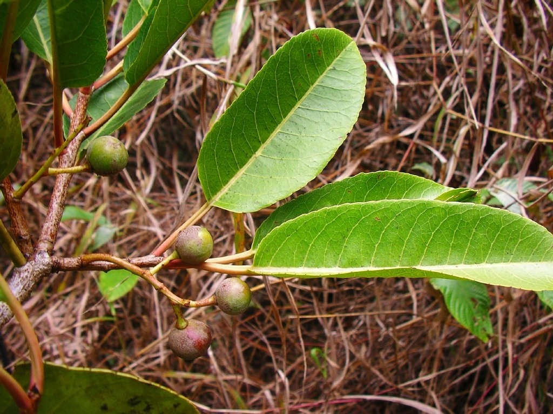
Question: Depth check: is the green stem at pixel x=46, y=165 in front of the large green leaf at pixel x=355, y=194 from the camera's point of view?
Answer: Yes

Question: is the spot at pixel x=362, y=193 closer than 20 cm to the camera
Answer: No

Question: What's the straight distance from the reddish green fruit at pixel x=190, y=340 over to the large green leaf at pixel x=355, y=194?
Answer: 7.7 cm

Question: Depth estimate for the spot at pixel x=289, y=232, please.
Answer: 22.2 cm

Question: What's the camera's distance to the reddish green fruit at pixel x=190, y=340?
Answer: 21.8 cm

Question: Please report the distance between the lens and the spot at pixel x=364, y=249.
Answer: 21.1 cm

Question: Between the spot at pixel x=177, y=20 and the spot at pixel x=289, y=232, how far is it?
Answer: 7.8 cm

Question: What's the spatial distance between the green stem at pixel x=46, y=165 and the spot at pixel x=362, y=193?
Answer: 10.7 cm

